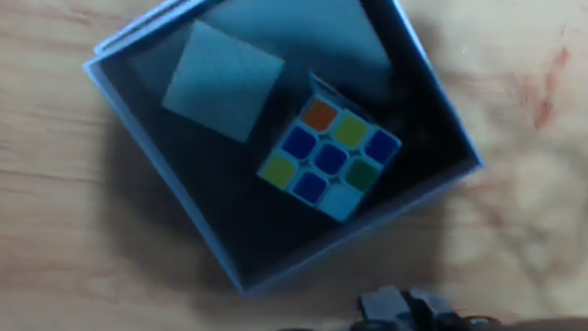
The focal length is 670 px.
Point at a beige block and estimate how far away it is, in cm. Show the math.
Position in the image: (224, 79)
Edge pixels: (178, 62), (264, 102)
Apparent size = √((264 − 178)² + (102 − 62)²) = 95 px
Real size ≈ 4.8 cm
Distance = focal length × real size / apparent size = 670 × 4.8 / 95 = 33.9 cm
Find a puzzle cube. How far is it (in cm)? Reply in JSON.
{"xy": [327, 156], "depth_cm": 35.1}
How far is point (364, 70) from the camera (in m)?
0.40
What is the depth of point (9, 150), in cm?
40.8
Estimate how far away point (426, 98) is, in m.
0.39
